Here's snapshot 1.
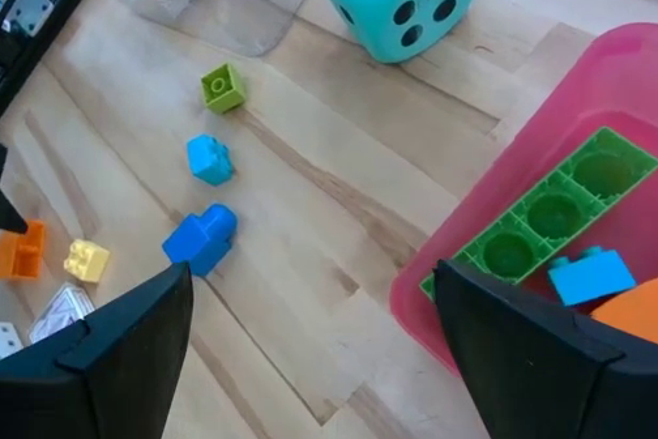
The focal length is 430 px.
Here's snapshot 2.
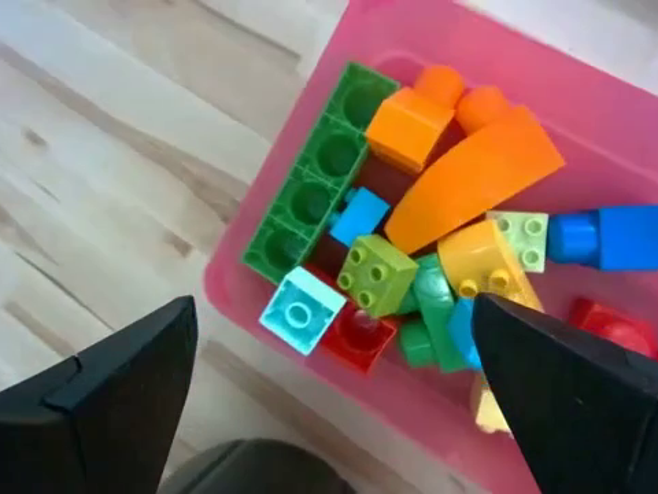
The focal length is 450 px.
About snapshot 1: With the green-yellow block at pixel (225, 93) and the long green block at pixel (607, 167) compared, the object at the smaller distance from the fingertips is the long green block.
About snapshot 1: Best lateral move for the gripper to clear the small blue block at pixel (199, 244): right.
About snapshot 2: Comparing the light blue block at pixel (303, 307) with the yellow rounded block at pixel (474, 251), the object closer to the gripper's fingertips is the light blue block.
